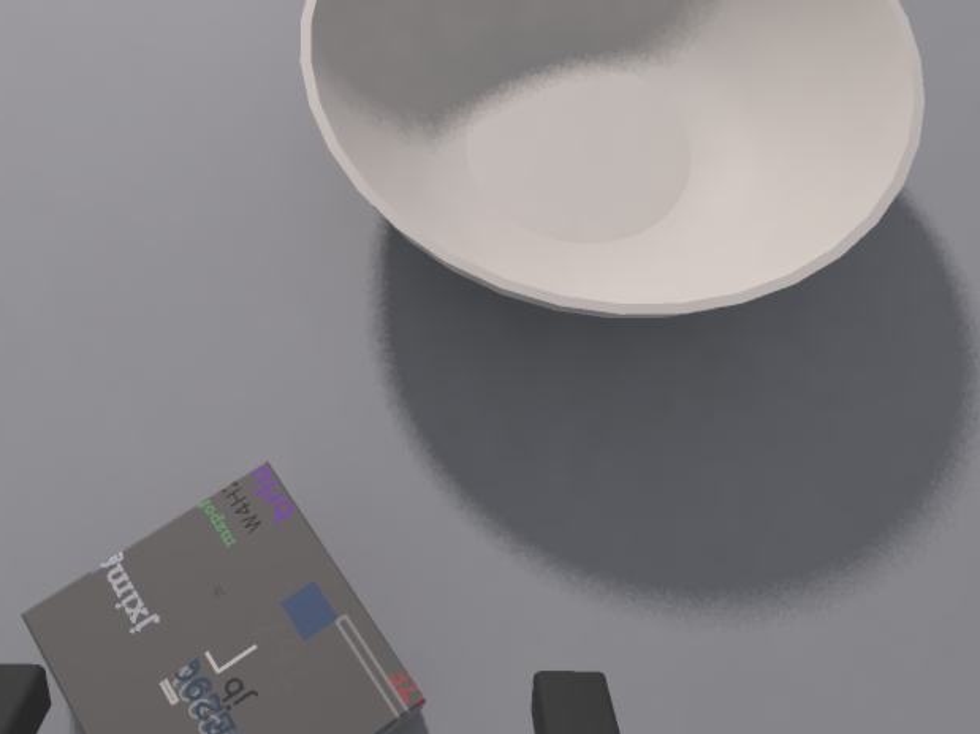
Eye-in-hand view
**Question:** How far is the spot at pixel (553, 302) from where the fingertips are? Measure in inches. Roughly is fine.
**Answer:** 6

**Question:** Suppose you drive the end effector forward by 20 inches. Would you still come up short of the bowl at (621, 138)?
**Answer:** no

**Question:** What move in the gripper's own frame would carry the fingertips to the spot at pixel (26, 211)? Measure in inches. Roughly is fine. Count right and down and forward as positive.
**Answer:** (-4, 0, 8)

**Question:** What left-right shift would put the TCP in line with the bowl at (621, 138)? Measure in inches. Roughly is fine. Use signs: + is right.
**Answer:** 3

**Question:** To grab the box at (224, 641), do I steer left or right?
**Answer:** left

**Question:** wrist view, fingers at the bowl at (621, 138), up or down?
**Answer:** up

